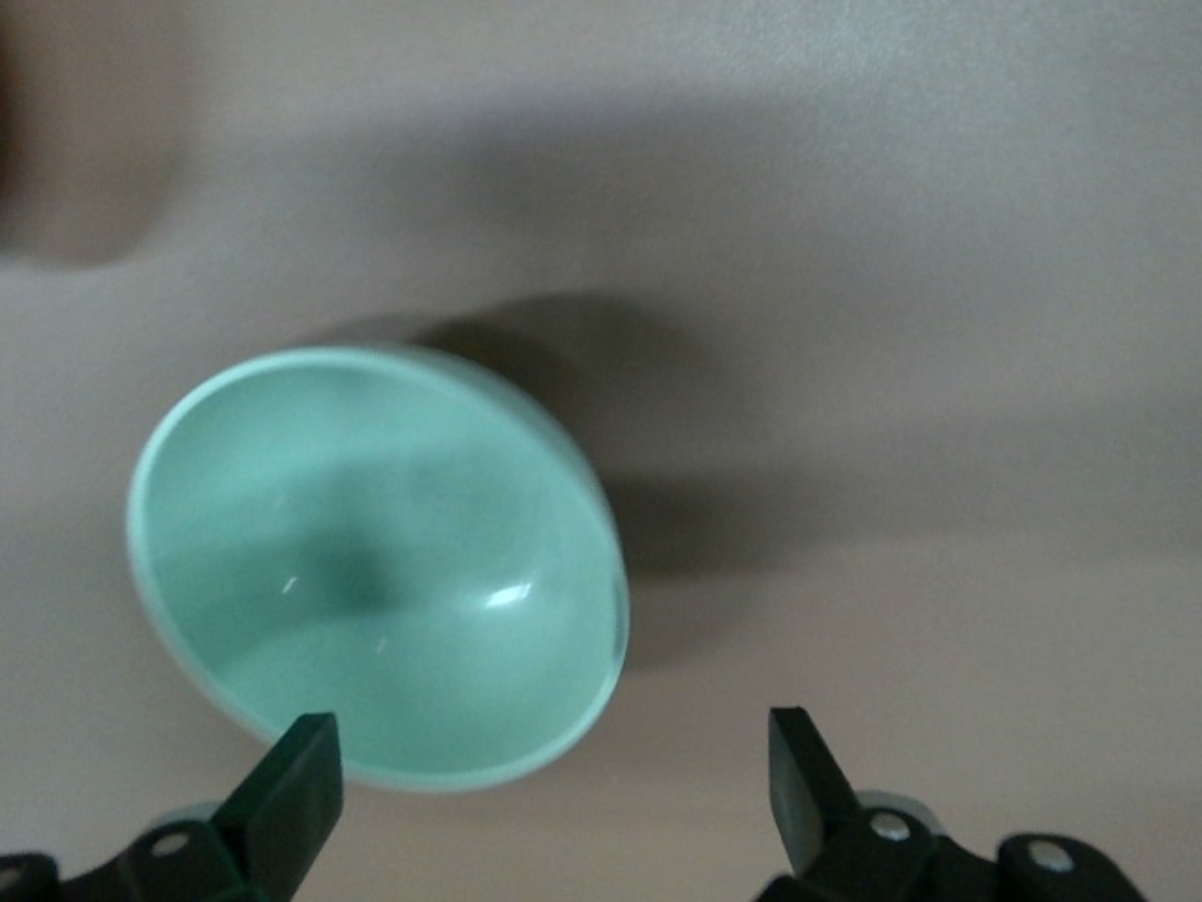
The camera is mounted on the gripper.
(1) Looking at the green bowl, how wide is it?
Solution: Approximately 5.5 inches.
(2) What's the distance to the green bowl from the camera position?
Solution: Approximately 9.3 inches.
